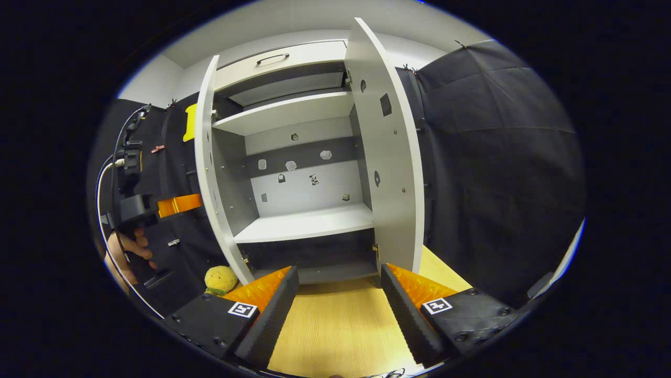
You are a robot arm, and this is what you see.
Let me know the depth of the spot at pixel x=258, y=251. (in cm)
64.9
Compute the depth of the spot at pixel x=456, y=226 in camera coordinates. (in cm)
79.9
I need to know which is nearer the camera, the spot at pixel x=320, y=126 or the spot at pixel x=250, y=291.
spot at pixel x=250, y=291
Compute the norm of the vector from the spot at pixel x=320, y=126 to the spot at pixel x=250, y=291. (in cm)
70.5
What's the camera depth reading for the spot at pixel x=272, y=213 (cm)?
74.2
what depth is the spot at pixel x=233, y=133 at
(in cm)
56.1
For this image, determine the depth of the spot at pixel x=292, y=170. (in cm)
70.4
